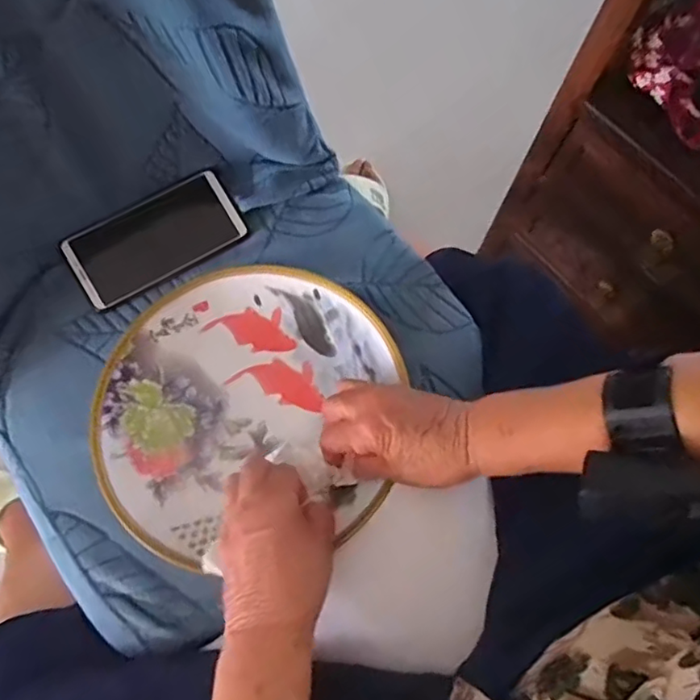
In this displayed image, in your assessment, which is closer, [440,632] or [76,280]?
[440,632]

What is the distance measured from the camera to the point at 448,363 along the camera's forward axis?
1.700 feet

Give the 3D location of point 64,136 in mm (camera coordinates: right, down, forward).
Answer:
(-220, -164, 448)

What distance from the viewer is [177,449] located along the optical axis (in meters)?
0.48

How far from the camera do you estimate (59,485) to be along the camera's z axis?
0.47 metres

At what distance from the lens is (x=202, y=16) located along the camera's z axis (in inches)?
15.86

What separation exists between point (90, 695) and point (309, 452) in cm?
22.5

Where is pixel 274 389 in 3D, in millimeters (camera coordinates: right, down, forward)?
(-65, 34, 501)

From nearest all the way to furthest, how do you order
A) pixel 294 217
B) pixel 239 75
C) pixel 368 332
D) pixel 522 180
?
pixel 239 75 → pixel 368 332 → pixel 294 217 → pixel 522 180

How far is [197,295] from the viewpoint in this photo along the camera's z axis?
20.67 inches

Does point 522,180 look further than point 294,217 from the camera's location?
Yes

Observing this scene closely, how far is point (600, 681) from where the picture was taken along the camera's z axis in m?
0.28

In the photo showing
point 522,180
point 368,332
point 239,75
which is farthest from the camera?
point 522,180

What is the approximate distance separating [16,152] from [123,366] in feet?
0.60

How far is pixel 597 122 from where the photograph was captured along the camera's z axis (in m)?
0.66

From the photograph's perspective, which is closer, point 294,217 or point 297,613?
point 297,613

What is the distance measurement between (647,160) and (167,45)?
0.50 metres

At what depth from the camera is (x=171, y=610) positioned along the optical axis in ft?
1.46

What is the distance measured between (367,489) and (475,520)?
0.08m

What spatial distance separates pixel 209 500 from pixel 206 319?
0.517ft

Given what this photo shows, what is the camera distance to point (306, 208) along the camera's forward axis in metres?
0.56

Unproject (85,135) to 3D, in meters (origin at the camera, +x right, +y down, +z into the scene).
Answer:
(-0.210, -0.169, 0.461)

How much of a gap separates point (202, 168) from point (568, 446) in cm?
41.0
